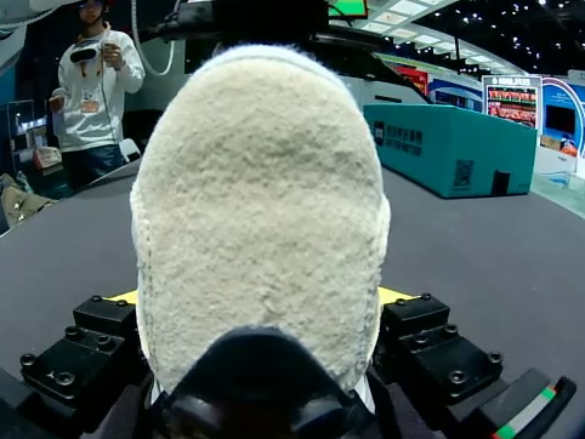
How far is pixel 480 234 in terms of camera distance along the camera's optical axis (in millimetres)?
238

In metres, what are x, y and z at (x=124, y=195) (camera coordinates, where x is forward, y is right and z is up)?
(0.328, -0.252, 0.031)

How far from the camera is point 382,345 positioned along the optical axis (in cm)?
8.1

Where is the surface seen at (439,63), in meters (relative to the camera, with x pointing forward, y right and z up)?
(4.986, 4.010, 3.843)

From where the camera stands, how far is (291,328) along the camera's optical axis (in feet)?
0.18

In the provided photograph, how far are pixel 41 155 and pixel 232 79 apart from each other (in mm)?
2508

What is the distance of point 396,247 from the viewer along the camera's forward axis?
0.22 m

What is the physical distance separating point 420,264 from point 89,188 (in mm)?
514

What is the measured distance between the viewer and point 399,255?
0.688 ft

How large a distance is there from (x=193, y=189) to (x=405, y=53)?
22.748 ft

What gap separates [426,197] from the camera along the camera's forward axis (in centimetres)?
35.8

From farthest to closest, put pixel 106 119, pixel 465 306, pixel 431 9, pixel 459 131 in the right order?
pixel 431 9 → pixel 106 119 → pixel 459 131 → pixel 465 306

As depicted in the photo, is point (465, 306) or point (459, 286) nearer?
point (465, 306)

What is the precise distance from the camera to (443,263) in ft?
0.63

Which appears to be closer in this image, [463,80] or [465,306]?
[465,306]

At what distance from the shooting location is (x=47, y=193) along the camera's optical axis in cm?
144.3

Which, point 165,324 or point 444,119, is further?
point 444,119

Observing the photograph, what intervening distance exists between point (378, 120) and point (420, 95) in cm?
257.9

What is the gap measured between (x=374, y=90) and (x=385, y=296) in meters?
2.77

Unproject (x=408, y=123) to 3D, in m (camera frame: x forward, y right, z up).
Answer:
(0.431, 0.225, 0.175)

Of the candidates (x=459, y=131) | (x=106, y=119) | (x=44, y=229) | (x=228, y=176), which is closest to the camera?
(x=228, y=176)

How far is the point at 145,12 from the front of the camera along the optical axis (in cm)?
243.8

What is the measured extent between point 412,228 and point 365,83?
2577 millimetres
